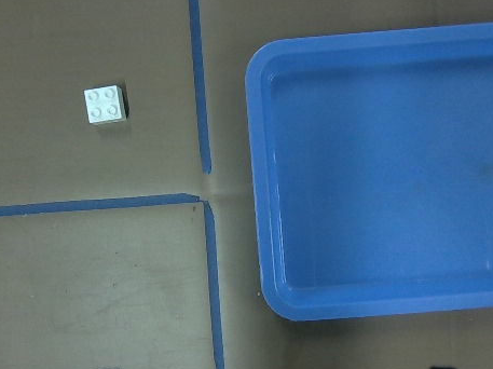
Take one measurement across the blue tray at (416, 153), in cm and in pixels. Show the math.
Real size ≈ 26.1 cm
Opposite edges: (411, 30), (432, 310)
Apparent size = √((432 − 411)² + (310 − 30)²) = 281 px
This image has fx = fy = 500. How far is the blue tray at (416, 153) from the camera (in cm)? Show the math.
Distance from the camera = focal length × real size ÷ apparent size = 500 × 26.1 ÷ 281 = 46.4 cm
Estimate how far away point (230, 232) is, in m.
0.504
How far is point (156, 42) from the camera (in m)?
0.496
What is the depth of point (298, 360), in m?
0.509
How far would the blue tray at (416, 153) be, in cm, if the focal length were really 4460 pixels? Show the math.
Distance from the camera = focal length × real size ÷ apparent size = 4460 × 26.1 ÷ 281 = 414.3 cm
